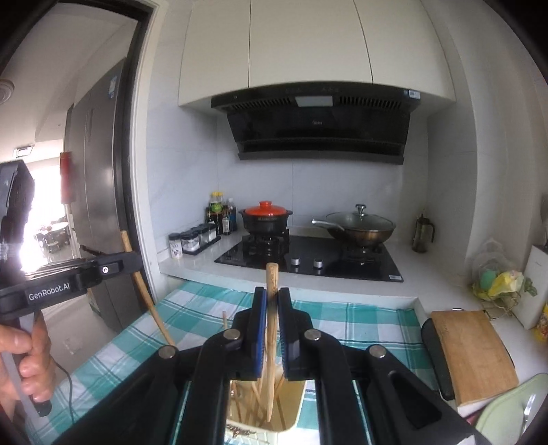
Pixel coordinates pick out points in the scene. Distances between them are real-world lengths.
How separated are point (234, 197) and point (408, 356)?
119.4 centimetres

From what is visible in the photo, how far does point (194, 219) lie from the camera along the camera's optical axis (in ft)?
3.569

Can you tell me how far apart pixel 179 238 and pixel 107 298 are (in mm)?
877

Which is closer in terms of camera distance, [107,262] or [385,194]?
[107,262]

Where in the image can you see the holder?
[291,417]

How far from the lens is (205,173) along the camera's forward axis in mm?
1137

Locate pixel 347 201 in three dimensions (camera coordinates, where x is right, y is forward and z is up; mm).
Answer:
(418, 1087, 194)

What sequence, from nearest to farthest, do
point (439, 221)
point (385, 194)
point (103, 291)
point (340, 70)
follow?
point (340, 70) → point (439, 221) → point (385, 194) → point (103, 291)

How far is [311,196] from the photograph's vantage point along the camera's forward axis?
3.751ft

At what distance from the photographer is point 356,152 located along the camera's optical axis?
0.922 meters

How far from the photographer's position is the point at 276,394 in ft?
0.918

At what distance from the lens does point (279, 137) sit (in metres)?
0.966

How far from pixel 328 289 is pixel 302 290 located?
8.4cm

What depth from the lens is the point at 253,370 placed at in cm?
6.9

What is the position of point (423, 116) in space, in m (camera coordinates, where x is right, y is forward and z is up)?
(0.839, 0.785, 0.660)

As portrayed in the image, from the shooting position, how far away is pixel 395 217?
3.338 feet

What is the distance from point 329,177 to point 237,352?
1123 mm

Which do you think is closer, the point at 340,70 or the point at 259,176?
the point at 340,70
